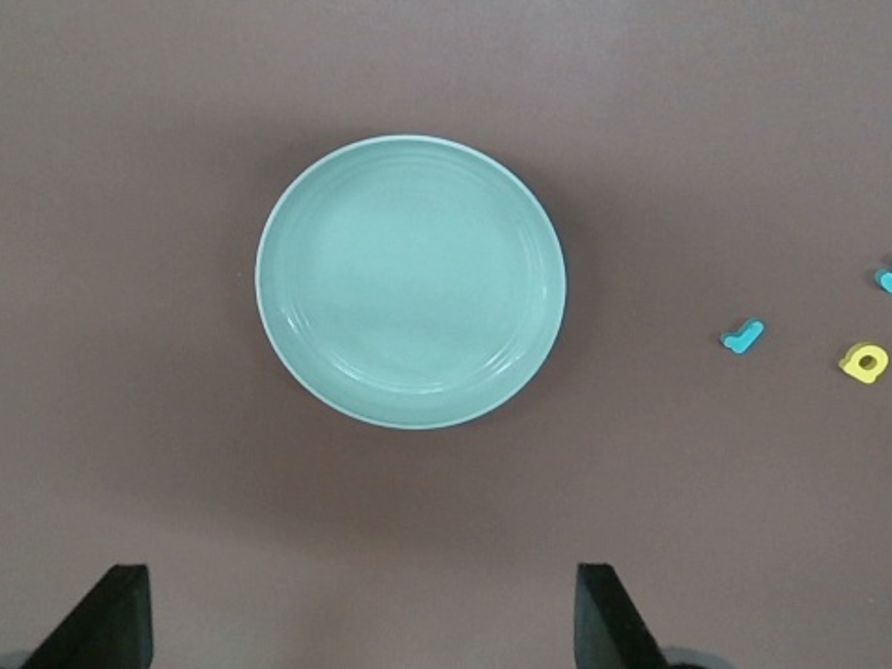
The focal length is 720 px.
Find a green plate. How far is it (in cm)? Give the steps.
Location: (411, 272)
Opposite edges: (257, 282), (564, 282)
Size in the image = 564 - 257 = 307 px
Physical size: about 19.5 cm
Distance from the camera = focal length * physical size / size in the image = 720 * 19.5 / 307 = 45.7 cm
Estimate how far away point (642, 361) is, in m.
0.49
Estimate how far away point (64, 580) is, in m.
0.59
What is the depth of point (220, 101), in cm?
44.9
